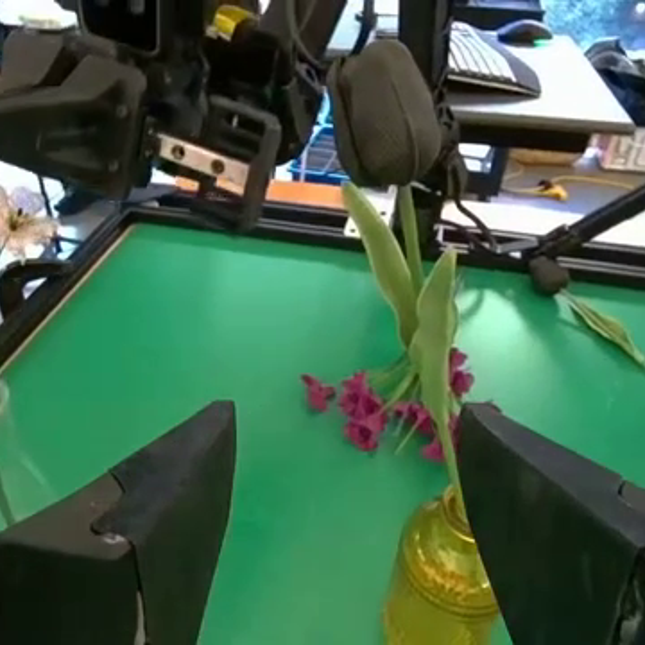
[INFO] fingertip-to-yellow vase at (439, 611) displacement (metres): 0.062 right, 0.177 down and 0.128 forward
